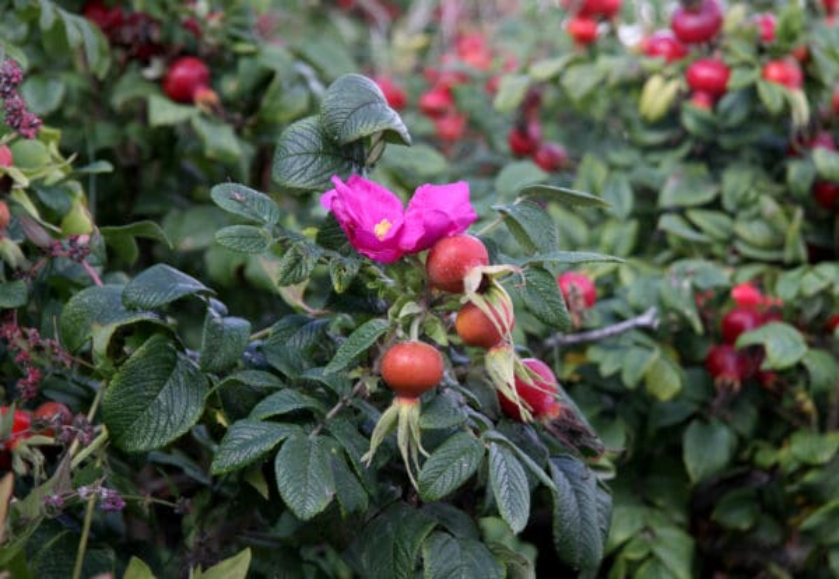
sensor-to-green leaf at (154,397) distance: 611 mm.
closer: the pink rose flower or pixel (755,234): The pink rose flower.
depth excess of the thorny stem at (604,332) over the red berry at (411,368): 270 mm.
the dark red fruit at (455,262) vs the cluster of red berries at (732,329) nearer camera: The dark red fruit.
